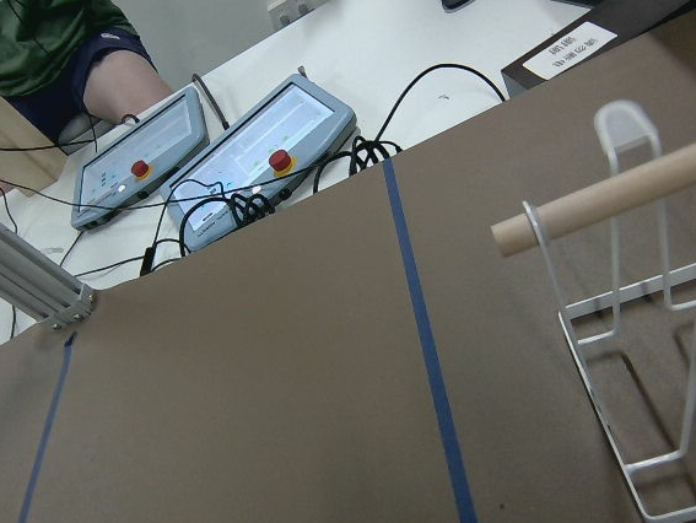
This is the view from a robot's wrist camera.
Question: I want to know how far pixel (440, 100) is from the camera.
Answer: 29.7 inches

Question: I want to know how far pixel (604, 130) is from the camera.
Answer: 9.5 inches

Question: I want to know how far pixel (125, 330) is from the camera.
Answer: 23.5 inches

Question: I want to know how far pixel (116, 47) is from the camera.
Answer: 54.6 inches

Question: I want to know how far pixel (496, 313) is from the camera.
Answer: 15.6 inches

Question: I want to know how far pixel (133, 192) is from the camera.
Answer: 38.0 inches

